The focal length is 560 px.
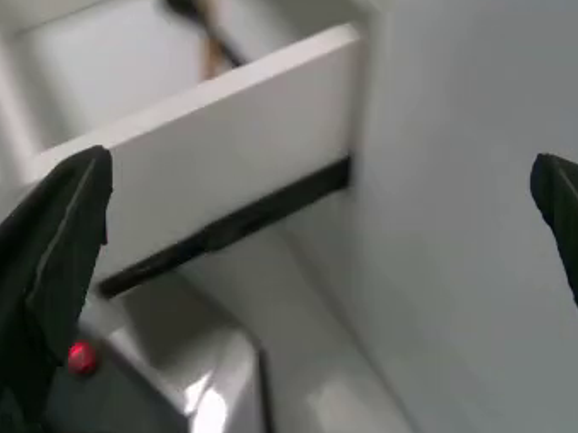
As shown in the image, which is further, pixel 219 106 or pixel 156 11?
pixel 156 11

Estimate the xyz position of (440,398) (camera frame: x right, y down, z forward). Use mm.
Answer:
(131, 157, 494)

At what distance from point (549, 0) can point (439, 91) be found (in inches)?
3.53

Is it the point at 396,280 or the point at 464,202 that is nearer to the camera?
the point at 464,202

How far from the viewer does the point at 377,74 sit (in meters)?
0.34

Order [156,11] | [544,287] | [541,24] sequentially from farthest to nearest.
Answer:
[156,11] → [544,287] → [541,24]

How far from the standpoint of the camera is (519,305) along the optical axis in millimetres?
321

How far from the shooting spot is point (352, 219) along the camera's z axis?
49.5 centimetres

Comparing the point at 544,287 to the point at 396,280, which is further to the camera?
the point at 396,280

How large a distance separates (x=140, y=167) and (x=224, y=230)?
12.5cm

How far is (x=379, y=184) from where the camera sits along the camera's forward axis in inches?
16.19

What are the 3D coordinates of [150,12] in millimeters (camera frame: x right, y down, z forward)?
(-144, -213, 566)

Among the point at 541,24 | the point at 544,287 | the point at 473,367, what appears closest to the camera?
the point at 541,24

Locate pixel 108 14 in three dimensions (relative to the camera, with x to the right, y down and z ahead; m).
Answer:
(-0.189, -0.211, 0.566)

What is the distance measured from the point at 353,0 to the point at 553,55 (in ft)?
0.46

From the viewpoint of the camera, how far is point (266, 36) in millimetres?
540

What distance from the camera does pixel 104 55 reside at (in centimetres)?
53.9

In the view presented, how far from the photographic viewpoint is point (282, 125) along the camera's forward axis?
15.53 inches

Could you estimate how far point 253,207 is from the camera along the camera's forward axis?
46.0cm

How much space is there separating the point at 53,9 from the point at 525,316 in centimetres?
51.8

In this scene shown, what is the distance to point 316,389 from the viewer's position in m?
0.77

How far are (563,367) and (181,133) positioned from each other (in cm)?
25.8

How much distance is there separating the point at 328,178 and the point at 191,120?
16.5 cm
